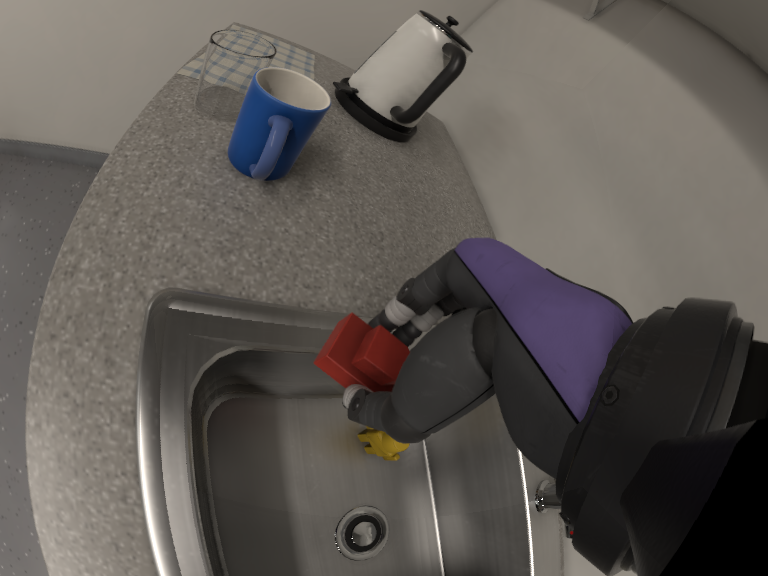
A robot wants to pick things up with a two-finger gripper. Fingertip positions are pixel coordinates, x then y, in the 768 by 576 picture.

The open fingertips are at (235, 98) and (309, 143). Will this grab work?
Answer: Yes

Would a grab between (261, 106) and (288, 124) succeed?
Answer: No

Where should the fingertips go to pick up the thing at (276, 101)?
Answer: [[242, 92], [310, 141]]

